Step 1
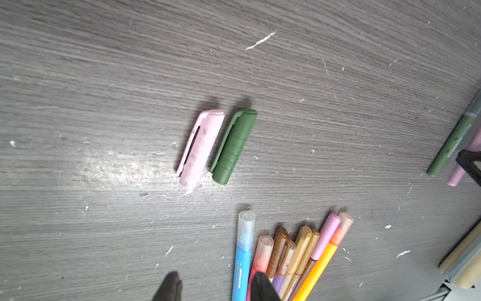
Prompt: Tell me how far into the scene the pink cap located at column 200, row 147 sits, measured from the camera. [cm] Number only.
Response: 17.3

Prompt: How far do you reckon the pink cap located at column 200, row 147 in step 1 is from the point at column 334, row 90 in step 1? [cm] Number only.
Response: 12.7

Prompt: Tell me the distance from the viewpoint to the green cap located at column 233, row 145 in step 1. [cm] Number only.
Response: 18.5

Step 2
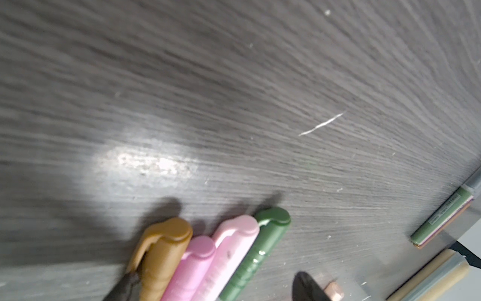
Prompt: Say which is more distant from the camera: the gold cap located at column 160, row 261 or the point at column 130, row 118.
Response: gold cap located at column 160, row 261

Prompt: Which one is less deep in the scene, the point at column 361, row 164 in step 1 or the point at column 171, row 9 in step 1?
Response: point at column 171, row 9 in step 1

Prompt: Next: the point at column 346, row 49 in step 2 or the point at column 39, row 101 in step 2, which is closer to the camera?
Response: point at column 39, row 101 in step 2

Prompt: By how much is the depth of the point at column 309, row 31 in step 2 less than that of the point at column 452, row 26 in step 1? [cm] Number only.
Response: 17.6

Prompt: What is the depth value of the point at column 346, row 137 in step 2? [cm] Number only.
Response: 13.0

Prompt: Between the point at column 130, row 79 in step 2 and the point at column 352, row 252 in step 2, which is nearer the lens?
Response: point at column 130, row 79 in step 2

